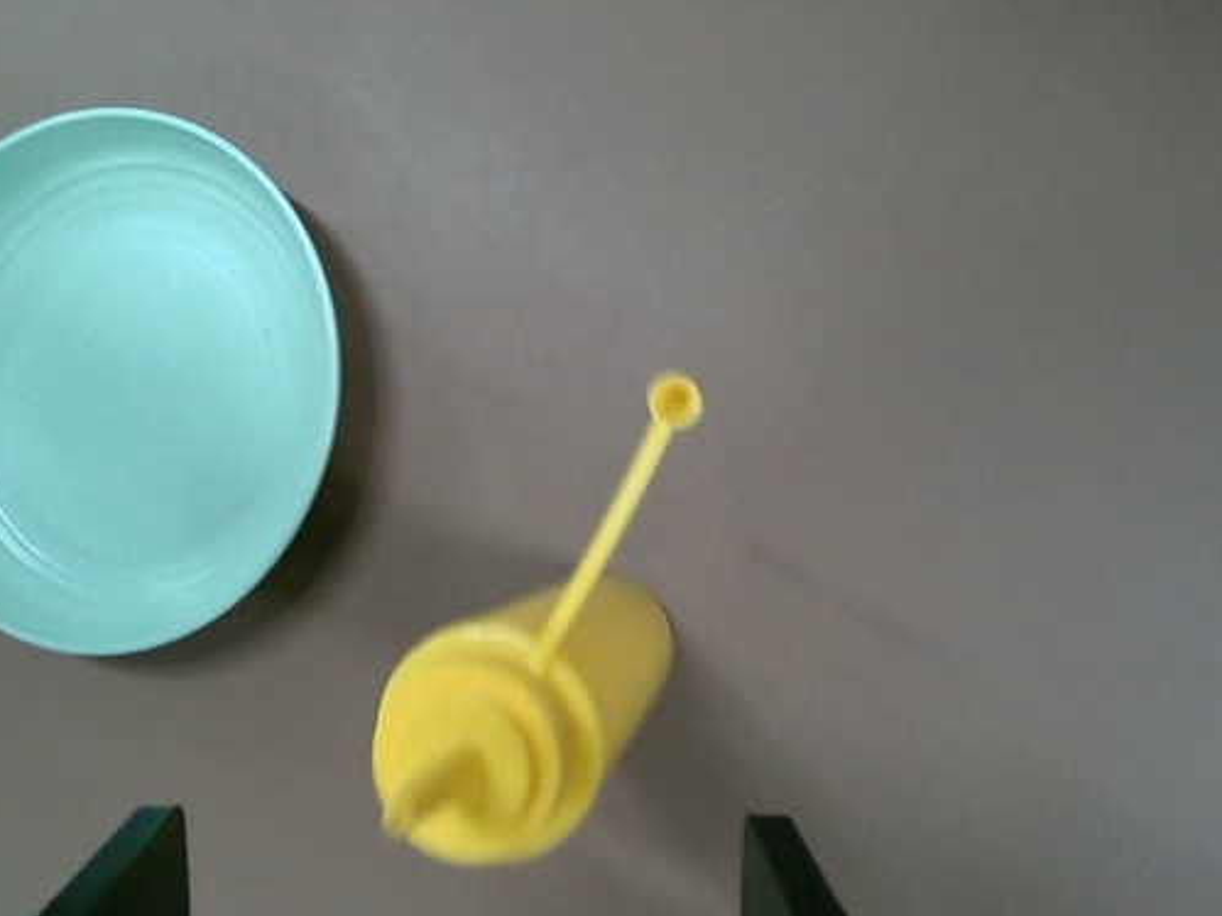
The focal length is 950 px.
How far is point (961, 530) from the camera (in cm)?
29.4
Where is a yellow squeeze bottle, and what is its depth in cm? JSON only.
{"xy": [510, 711], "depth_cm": 17.8}
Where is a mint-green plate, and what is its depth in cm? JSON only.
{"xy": [106, 361], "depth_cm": 36.6}
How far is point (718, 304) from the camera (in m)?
0.31
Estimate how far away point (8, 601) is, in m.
0.36
